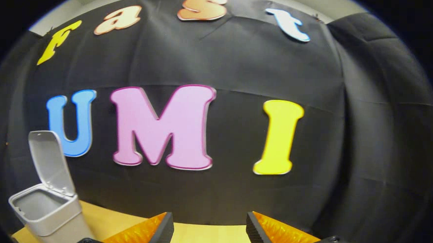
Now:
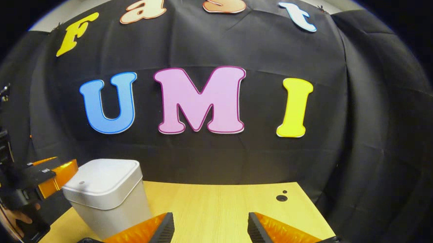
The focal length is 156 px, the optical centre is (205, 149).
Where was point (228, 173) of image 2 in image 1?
[193, 214]
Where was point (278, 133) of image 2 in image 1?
[256, 170]
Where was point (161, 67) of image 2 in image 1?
[119, 86]
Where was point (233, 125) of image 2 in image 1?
[197, 160]
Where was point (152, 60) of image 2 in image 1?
[113, 77]
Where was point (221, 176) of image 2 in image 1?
[184, 217]
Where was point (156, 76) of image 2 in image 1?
[113, 96]
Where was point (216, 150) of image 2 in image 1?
[177, 188]
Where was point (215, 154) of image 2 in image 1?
[176, 192]
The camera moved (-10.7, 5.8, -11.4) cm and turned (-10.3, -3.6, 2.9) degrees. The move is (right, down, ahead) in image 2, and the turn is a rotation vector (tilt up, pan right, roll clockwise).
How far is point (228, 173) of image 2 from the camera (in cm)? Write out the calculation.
In image 1: (193, 214)
Lens distortion: too large to triangulate
Estimated depth: about 73.3 cm
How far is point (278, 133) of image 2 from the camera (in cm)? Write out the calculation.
In image 1: (256, 170)
Lens distortion: too large to triangulate
Estimated depth: about 63.9 cm
